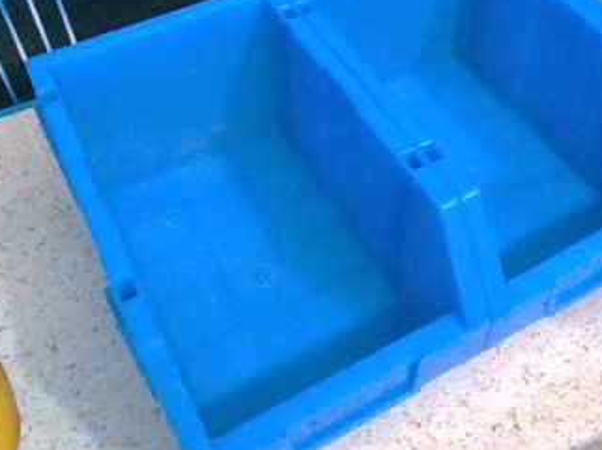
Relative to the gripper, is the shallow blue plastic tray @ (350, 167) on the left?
yep
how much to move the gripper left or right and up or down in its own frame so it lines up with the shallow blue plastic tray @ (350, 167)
13 mm left; 130 mm down
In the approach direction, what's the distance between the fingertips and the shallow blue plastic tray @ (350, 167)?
292 mm
